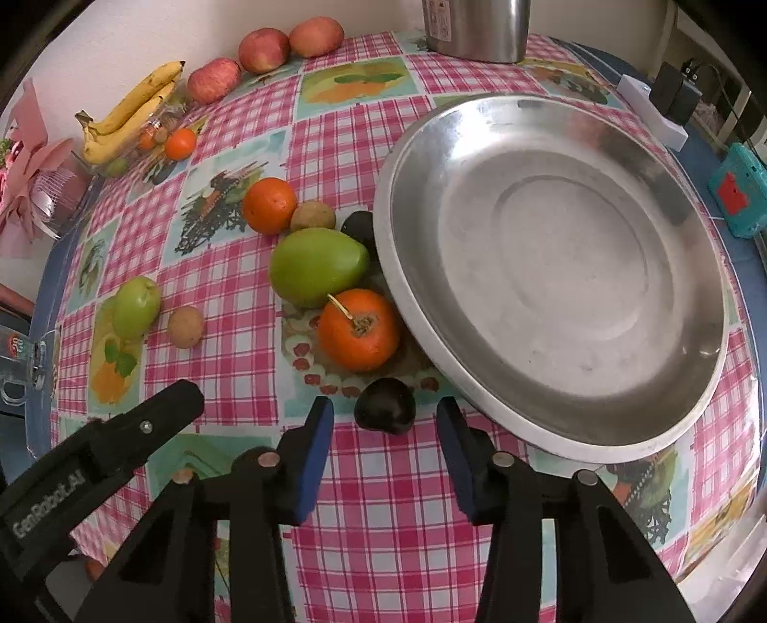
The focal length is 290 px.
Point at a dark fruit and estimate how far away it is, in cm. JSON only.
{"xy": [384, 407], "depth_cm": 11.8}
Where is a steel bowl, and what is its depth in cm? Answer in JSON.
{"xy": [550, 264], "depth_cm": 14.1}
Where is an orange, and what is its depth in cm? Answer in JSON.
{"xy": [270, 202], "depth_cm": 14.6}
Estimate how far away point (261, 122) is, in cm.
21.6
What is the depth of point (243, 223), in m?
0.18
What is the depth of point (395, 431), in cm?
11.8
